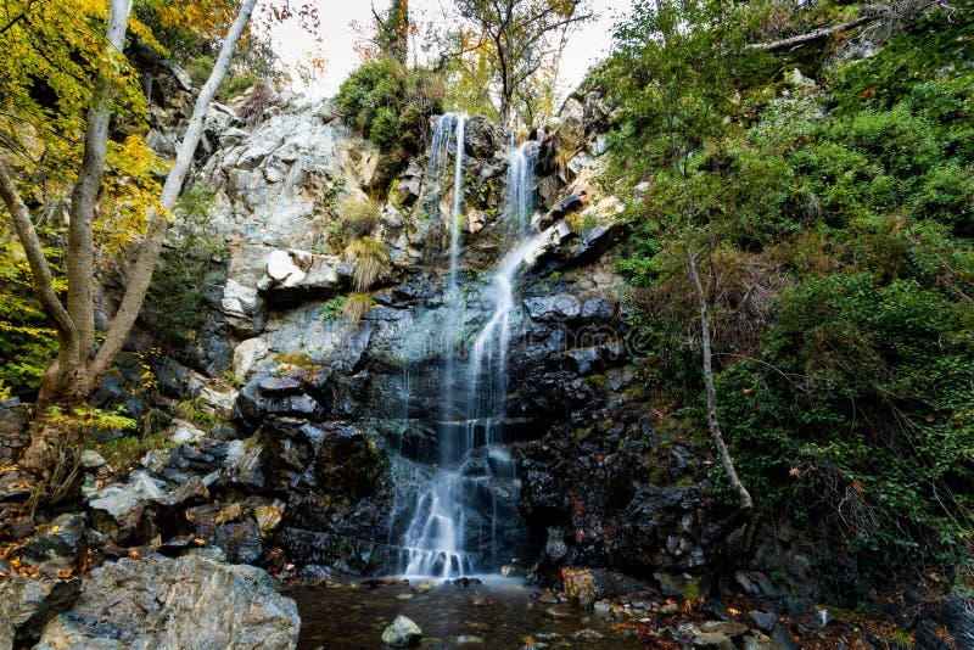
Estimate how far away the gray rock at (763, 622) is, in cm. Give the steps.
Edge pixels: (748, 617), (776, 622)
Actual size ≈ 33.4 cm
Apparent size = √((776 − 748)² + (622 − 617)²) = 28 px
Focal length ≈ 400 px
Distance = focal length × actual size / apparent size = 400 × 33.4 / 28 = 477.1 cm
